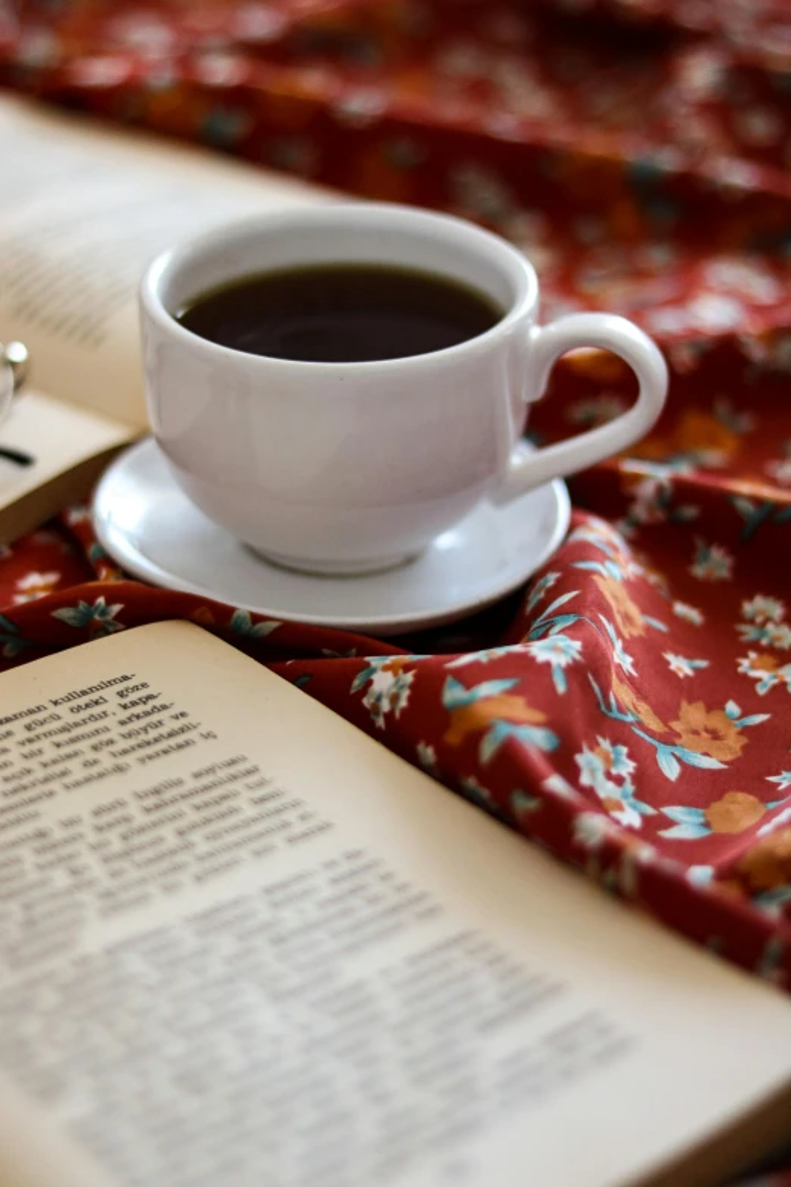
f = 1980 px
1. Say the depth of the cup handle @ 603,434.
0.438 meters.
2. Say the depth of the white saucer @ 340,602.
0.429 meters.
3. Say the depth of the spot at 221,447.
0.411 meters.
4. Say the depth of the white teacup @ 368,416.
0.400 meters.
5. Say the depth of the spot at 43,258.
0.550 meters.
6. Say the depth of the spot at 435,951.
0.345 meters.
